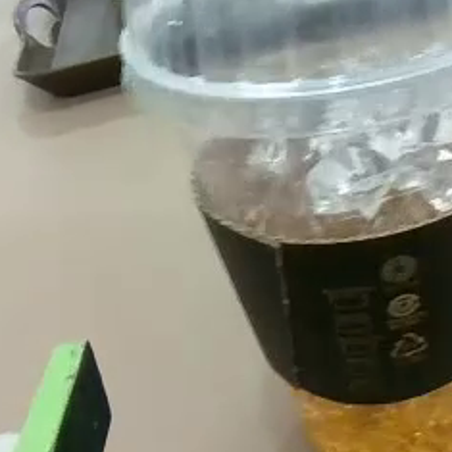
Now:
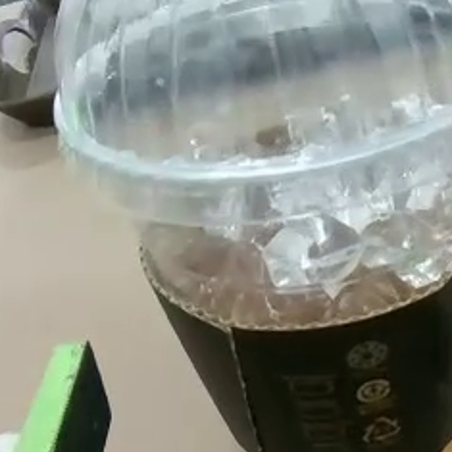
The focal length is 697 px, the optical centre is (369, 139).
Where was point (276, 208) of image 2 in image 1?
[326, 124]
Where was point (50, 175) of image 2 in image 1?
[78, 141]
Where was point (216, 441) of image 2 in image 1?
[245, 383]
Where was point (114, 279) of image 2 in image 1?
[144, 236]
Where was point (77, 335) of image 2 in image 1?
[110, 288]
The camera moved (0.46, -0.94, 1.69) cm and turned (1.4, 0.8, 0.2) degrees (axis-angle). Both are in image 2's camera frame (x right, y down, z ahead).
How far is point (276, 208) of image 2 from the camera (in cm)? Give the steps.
In image 1: (326, 124)
Lens distortion: small
With the camera's turn undone = (326, 124) rotated by (-1.4, -0.8, -0.2) degrees = (316, 141)
Shift in y = 141 - 208 = -67 px
Pixels from centre = 141 - 139 = 2 px
Depth = (focal length * move down - pixels from centre * move ahead) / shift = (697 * (-0.94) - 2 * 1.69) / (-67) = (-655.18 - 3.38) / (-67) = -658.56 / (-67) = 9.8 cm
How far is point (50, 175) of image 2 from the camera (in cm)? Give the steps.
In image 1: (78, 141)
Lens distortion: too large to triangulate
Depth: about 38.6 cm
